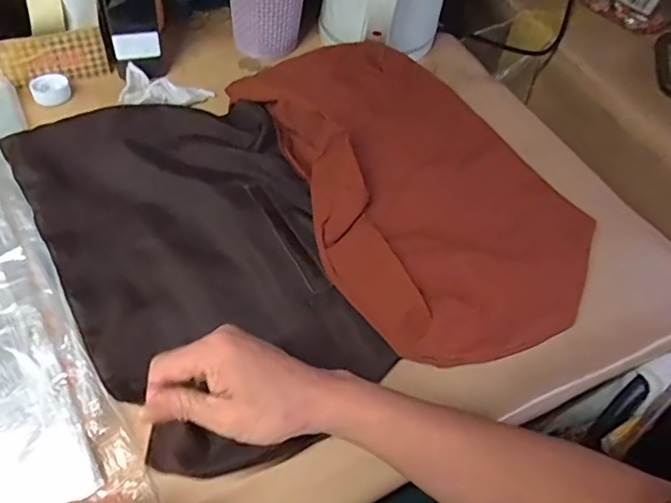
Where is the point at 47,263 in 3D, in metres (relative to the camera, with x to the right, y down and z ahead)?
(-0.258, 0.010, 0.457)

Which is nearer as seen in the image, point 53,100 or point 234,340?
point 234,340

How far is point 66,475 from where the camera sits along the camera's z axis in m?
0.371

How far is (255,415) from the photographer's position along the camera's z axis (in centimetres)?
32.7

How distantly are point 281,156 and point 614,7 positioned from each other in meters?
0.608

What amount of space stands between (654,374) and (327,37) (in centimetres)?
52.7

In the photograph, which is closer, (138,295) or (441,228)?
(138,295)

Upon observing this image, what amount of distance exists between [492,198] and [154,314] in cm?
33.3

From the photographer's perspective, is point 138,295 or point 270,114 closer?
point 138,295

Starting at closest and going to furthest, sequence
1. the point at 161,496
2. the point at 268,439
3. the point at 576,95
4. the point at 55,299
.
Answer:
the point at 268,439 < the point at 161,496 < the point at 55,299 < the point at 576,95

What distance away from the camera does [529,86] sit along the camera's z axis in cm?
90.1

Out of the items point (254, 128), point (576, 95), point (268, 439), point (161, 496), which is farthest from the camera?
point (576, 95)

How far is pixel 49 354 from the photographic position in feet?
1.345

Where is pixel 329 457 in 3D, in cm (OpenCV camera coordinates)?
(-0.5, 15.1, 39.9)

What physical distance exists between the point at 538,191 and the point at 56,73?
54.3 centimetres

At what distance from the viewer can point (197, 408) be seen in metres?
0.327

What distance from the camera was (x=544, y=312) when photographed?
486 millimetres

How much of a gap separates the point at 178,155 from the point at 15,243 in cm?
17.9

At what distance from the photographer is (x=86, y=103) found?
60.1 cm

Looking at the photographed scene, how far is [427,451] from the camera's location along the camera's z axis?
0.348 m

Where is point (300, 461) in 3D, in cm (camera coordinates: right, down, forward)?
(-2.7, 15.3, 39.4)

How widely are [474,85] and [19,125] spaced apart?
0.537 metres

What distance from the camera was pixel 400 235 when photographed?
0.516 m
